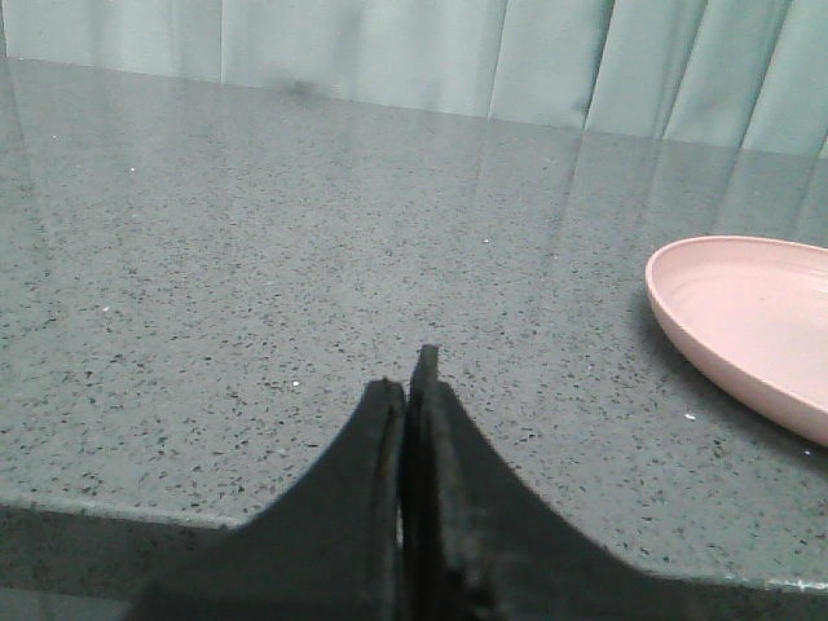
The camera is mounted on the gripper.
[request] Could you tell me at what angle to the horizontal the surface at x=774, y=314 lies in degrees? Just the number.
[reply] 4
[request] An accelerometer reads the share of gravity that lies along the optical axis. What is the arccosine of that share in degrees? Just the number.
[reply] 61
